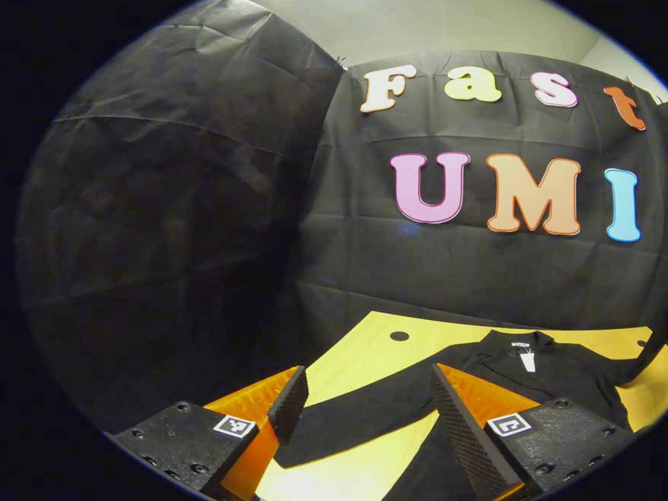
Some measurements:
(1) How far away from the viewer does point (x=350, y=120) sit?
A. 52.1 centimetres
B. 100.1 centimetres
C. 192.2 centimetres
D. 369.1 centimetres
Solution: B
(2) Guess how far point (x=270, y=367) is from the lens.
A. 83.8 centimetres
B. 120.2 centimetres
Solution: A
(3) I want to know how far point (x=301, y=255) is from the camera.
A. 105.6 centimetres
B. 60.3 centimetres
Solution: A
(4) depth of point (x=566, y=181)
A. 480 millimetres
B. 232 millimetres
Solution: A
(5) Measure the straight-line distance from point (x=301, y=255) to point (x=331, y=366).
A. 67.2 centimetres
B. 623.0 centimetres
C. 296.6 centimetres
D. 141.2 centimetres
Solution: A
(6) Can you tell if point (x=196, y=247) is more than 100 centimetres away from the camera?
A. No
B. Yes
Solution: A
